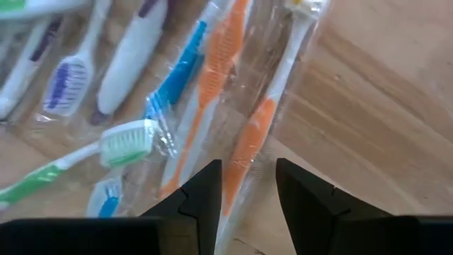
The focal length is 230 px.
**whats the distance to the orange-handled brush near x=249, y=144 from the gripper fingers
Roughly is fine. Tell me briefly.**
The orange-handled brush near x=249, y=144 sits 1 centimeter from the gripper's fingertips.

